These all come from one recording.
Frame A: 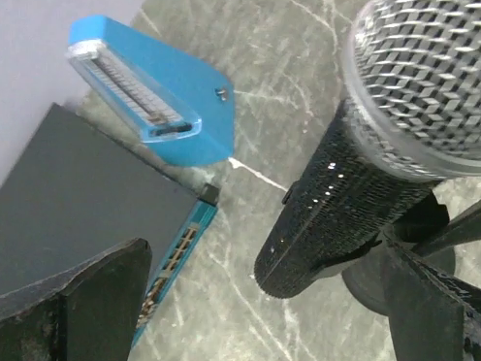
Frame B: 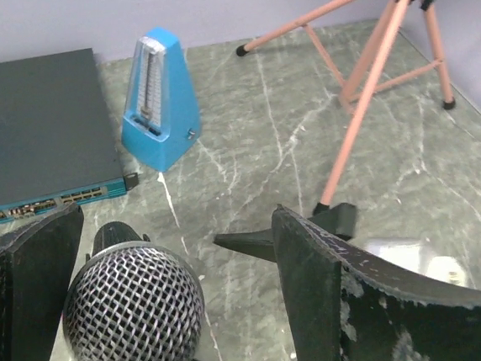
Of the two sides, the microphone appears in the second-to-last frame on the right.
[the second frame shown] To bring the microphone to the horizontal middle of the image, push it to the right.
